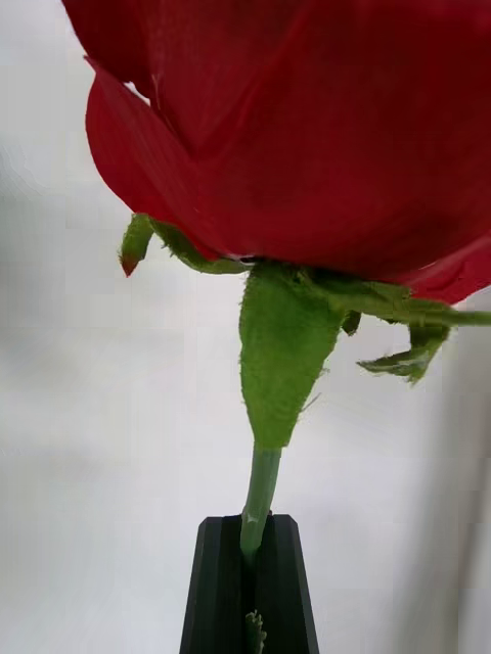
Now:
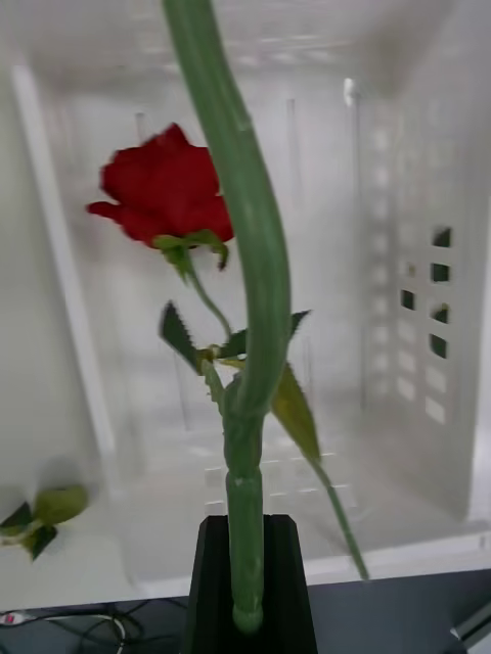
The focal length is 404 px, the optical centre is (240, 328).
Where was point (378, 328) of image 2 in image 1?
out of view
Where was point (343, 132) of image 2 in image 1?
out of view
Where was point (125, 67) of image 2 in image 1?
out of view
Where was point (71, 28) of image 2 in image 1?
out of view
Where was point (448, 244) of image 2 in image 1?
out of view
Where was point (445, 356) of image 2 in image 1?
out of view
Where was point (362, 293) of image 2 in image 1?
out of view
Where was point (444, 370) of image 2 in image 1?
out of view
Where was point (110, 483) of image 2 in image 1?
out of view
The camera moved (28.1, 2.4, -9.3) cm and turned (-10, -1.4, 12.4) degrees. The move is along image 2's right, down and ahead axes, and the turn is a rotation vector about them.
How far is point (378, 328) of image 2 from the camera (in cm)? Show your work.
In image 1: out of view, so can't triangulate
Depth ≈ 33.9 cm
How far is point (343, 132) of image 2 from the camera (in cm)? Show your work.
In image 1: out of view, so can't triangulate
Depth ≈ 29.5 cm
